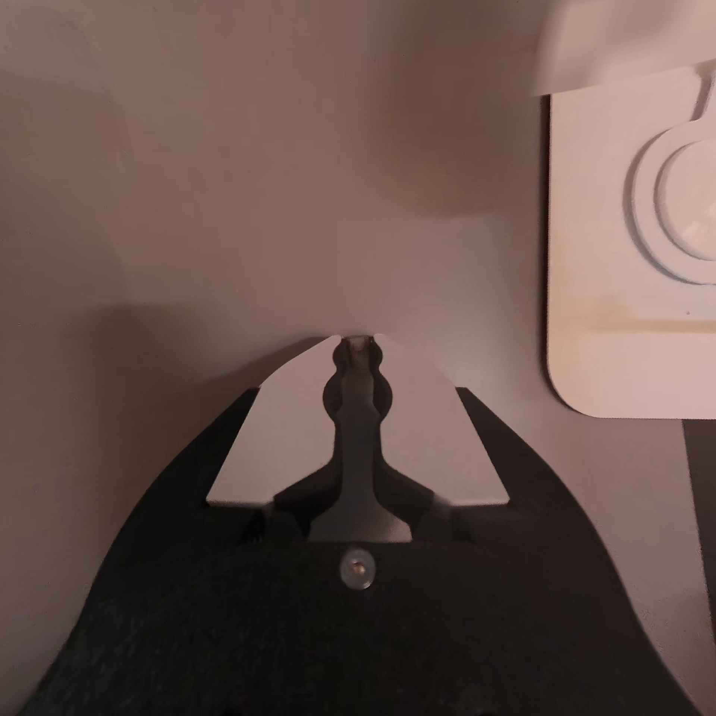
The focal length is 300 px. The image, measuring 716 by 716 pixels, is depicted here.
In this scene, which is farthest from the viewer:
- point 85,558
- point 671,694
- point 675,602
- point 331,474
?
point 675,602

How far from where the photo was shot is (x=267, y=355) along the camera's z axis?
14.5cm

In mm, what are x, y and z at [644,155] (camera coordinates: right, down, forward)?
(147, -104, 154)

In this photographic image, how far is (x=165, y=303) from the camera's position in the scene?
141mm

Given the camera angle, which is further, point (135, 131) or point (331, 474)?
point (135, 131)

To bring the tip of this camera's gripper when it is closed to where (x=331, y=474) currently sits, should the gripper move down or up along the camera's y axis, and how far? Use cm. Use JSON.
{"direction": "down", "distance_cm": 3.7}

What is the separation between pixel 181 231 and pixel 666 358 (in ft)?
0.835

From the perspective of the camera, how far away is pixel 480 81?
0.156 meters

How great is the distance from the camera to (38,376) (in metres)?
0.135

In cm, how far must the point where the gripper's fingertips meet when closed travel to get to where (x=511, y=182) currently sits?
11.6

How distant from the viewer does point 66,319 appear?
0.449 feet

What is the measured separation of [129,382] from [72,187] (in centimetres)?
9.4

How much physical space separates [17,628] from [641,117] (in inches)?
15.36

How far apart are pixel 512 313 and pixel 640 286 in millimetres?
69

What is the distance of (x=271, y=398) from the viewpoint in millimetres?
91

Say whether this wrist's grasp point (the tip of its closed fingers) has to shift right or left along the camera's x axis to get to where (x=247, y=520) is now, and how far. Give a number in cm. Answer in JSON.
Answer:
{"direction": "left", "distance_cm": 2.2}

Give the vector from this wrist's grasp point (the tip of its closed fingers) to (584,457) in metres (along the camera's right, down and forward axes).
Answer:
(0.119, 0.061, 0.013)

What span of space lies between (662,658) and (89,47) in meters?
0.418

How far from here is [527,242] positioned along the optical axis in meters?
0.157

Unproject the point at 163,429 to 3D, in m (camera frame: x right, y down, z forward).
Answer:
(-0.091, 0.033, 0.140)

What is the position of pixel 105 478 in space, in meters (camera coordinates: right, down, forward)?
(-0.116, 0.055, 0.138)

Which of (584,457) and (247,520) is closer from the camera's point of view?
(247,520)

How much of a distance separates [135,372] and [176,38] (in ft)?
0.527

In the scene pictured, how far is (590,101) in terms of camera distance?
0.157 meters

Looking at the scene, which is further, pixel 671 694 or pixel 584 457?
pixel 584 457

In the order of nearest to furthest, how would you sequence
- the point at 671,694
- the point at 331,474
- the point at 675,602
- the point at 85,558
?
1. the point at 671,694
2. the point at 331,474
3. the point at 85,558
4. the point at 675,602

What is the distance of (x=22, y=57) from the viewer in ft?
0.451
